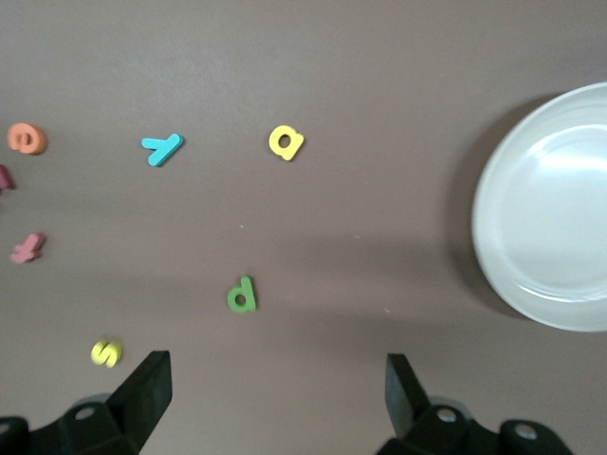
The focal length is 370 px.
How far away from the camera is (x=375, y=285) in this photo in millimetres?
332

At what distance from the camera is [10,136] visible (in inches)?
12.30

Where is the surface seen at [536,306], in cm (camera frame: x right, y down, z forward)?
(19.8, 6.7, 31.3)

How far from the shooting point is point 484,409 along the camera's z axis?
350 mm

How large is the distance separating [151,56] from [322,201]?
18.7 cm

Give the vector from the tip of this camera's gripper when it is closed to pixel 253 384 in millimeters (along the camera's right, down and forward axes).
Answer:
(-40, 91, 192)

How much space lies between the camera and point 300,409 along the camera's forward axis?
35.9cm

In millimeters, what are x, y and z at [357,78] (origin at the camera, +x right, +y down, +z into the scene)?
(42, -124, 300)

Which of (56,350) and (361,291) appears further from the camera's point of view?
(56,350)

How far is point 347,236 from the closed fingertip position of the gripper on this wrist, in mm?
176

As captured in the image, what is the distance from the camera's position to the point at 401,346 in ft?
1.12

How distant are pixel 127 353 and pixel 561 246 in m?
0.41

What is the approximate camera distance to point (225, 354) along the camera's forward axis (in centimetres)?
35.0

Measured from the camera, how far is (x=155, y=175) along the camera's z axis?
1.053 ft

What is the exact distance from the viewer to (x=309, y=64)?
29.9 cm

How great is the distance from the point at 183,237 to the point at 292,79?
0.17 metres

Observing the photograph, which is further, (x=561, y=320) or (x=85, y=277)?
(x=85, y=277)

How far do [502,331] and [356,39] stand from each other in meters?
0.29

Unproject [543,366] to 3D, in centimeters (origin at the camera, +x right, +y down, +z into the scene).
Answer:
(22.2, 12.8, 33.9)

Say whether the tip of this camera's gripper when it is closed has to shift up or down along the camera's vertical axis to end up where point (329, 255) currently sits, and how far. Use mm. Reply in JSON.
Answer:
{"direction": "up", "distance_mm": 36}

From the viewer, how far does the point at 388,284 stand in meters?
0.33

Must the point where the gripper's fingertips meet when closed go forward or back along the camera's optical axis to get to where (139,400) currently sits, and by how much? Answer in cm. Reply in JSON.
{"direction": "back", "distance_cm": 4.3}

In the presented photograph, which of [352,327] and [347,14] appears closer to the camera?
[347,14]

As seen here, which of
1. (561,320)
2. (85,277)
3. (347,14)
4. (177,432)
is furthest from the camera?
(177,432)

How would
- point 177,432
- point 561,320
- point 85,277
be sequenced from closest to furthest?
1. point 561,320
2. point 85,277
3. point 177,432

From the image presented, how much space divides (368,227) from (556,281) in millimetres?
170

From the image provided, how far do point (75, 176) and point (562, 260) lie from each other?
43.3 centimetres
